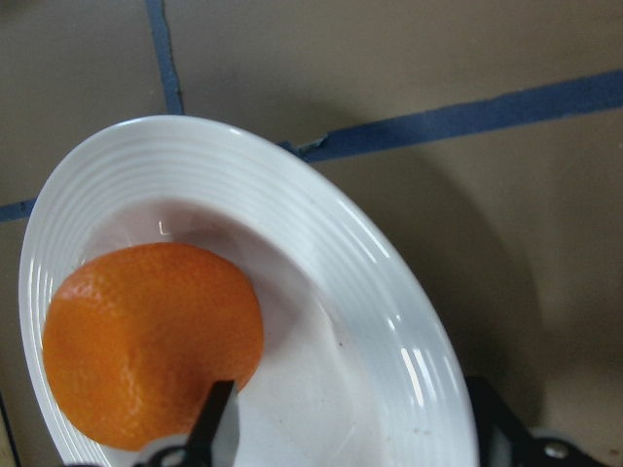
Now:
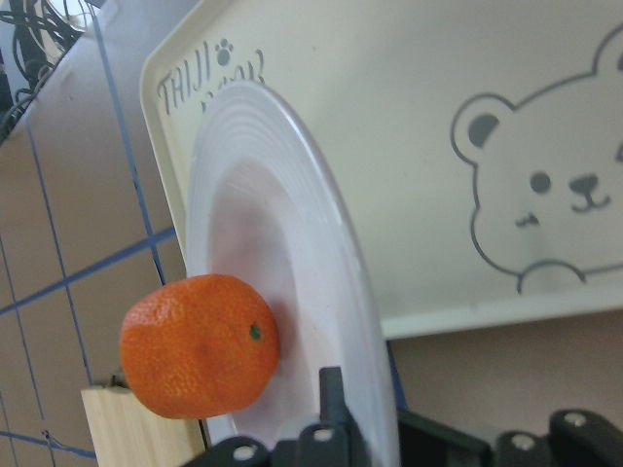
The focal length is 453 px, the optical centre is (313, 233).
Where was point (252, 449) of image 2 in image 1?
on the gripper
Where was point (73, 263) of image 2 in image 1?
out of view
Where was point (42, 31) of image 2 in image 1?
out of view
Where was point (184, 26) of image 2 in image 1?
out of view
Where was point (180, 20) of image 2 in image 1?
out of view
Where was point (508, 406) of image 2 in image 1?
out of view
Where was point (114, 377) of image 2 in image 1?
out of view
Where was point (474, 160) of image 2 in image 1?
out of view
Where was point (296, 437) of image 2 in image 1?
on the gripper
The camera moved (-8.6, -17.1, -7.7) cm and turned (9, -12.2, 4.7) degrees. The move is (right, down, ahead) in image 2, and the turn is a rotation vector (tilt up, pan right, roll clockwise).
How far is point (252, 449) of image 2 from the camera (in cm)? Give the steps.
Same point in image 1: it moves with the camera, so can't triangulate
Estimated depth ~ 10.6 cm
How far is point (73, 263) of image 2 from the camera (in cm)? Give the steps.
Same point in image 1: out of view, so can't triangulate
Estimated depth ~ 58.4 cm
